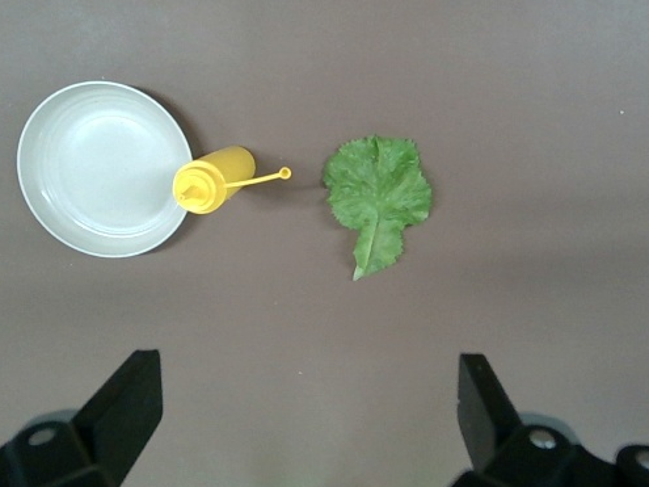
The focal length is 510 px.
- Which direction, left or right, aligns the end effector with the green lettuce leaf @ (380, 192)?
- right
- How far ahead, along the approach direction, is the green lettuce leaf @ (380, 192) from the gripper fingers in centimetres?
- 41 cm
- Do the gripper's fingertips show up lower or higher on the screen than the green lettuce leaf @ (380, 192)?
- lower
